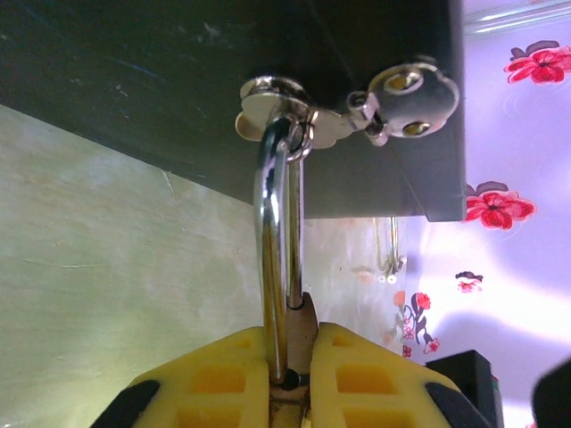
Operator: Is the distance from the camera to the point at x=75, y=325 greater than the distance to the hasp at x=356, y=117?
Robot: Yes.
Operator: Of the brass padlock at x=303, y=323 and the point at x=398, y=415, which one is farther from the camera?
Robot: The brass padlock at x=303, y=323.
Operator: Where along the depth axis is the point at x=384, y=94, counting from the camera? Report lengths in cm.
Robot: 6.4 centimeters.
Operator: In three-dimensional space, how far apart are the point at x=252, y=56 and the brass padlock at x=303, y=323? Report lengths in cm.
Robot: 6.3 centimeters.
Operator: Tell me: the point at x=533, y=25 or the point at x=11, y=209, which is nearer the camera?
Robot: The point at x=11, y=209.
